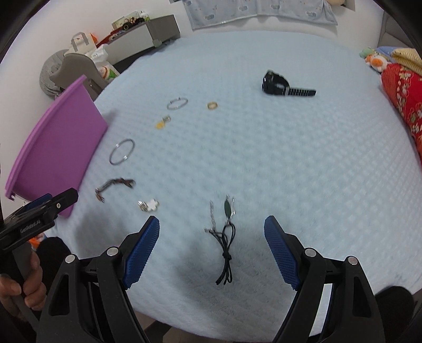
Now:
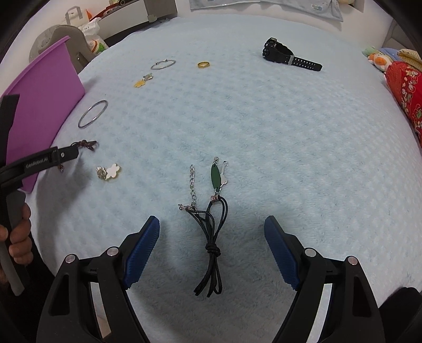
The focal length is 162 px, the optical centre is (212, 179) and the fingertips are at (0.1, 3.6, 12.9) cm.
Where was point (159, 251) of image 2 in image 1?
[191, 258]
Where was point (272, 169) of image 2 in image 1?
[266, 201]
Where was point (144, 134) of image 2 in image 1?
[173, 175]
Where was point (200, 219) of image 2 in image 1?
[218, 237]
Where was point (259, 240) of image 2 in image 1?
[265, 252]
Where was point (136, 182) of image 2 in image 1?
[172, 213]
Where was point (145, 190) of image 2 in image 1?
[179, 218]
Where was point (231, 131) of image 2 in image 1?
[237, 172]
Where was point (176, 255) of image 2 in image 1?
[203, 261]
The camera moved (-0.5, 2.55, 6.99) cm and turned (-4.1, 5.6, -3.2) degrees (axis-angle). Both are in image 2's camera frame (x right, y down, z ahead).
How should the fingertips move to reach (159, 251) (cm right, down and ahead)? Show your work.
Match in image 1: (191, 258)
Lens distortion: too large to triangulate
Depth ≈ 11.8 cm
Right of the camera ≈ -4.3 cm
Down from the camera ≈ 5.9 cm
Offset = (right, down, depth) - fingertips = (-4.3, 5.9, 11.8) - (0.1, 3.6, 12.9) = (-4.4, 2.3, -1.1) cm
Between the fingers? no
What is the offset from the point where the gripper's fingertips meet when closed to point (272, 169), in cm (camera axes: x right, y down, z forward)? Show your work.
Match in image 1: (266, 201)
Lens distortion: small
Corrected for the turn = (266, 201) rotated by (4.1, -5.6, 3.2) degrees = (248, 191)
Parallax in x = 248 - 272 = -24 px
Pixels from centre = 248 - 212 = 36 px
Depth = (focal length · move right - pixels from centre · move ahead) / parallax = (162 · (-0.5) - 36 · 6.99) / (-24) = (-81 - 251.64) / (-24) = -332.64 / (-24) = 13.9 cm
Right of the camera ≈ 5.4 cm
Down from the camera ≈ -0.9 cm
Offset = (right, down, depth) - fingertips = (5.4, -0.9, 13.9) - (0.1, 3.6, 12.9) = (5.3, -4.5, 1.0) cm
Between the fingers? no
